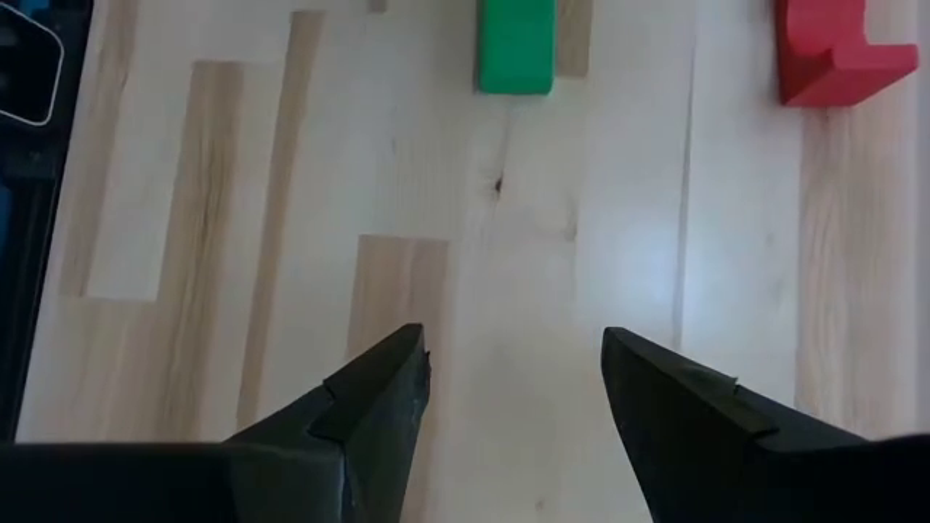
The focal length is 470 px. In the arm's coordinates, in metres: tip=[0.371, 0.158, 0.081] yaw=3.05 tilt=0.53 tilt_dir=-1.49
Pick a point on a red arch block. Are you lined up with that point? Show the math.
Red arch block: pixel (836, 51)
Going straight down, the gripper lands at: (520, 343)
Gap right in the image: about 0.111 m
Gap up in the image: about 0.100 m
Image right, in the arm's axes = (cos(yaw), sin(yaw)) = (cos(3.05), sin(3.05)) = (-0.996, 0.091)
Image up, in the arm's axes = (-sin(yaw), cos(yaw)) = (-0.091, -0.996)
Move = gap right * image right + gap up * image up = 0.111 * (-0.996, 0.091) + 0.100 * (-0.091, -0.996) = (-0.120, -0.089) m
New position = tip + move = (0.371, 0.158) + (-0.120, -0.089) = (0.251, 0.069) m
Distance to move = sqrt((-0.120)^2 + (-0.089)^2) = 0.149 m
Lined up (within 0.02 m)? 0.149 >= 0.02, so no
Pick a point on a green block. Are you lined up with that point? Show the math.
Green block: pixel (516, 45)
Going straight down, the gripper lands at: (520, 343)
Gap right in the image: about 0.000 m
Gap up in the image: about 0.118 m
Image right, in the arm's axes = (cos(yaw), sin(yaw)) = (cos(3.05), sin(3.05)) = (-0.996, 0.091)
Image up, in the arm's axes = (-sin(yaw), cos(yaw)) = (-0.091, -0.996)
Move = gap right * image right + gap up * image up = 0.000 * (-0.996, 0.091) + 0.118 * (-0.091, -0.996) = (-0.011, -0.118) m
New position = tip + move = (0.371, 0.158) + (-0.011, -0.118) = (0.360, 0.040) m
Distance to move = sqrt((-0.011)^2 + (-0.118)^2) = 0.119 m
Lined up (within 0.02 m)? 0.119 >= 0.02, so no
